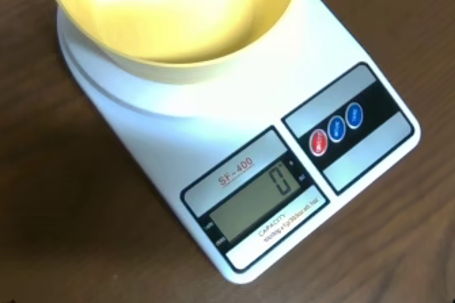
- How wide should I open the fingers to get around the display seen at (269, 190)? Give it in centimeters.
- 1.8 cm.
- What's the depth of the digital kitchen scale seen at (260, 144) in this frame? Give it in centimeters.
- 24.8 cm.
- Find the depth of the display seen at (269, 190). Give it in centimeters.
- 24.6 cm.
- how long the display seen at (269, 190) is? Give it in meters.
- 0.051 m.
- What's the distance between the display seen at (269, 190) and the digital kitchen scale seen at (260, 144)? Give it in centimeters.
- 2.6 cm.
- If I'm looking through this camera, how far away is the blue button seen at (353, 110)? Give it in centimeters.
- 26.4 cm.
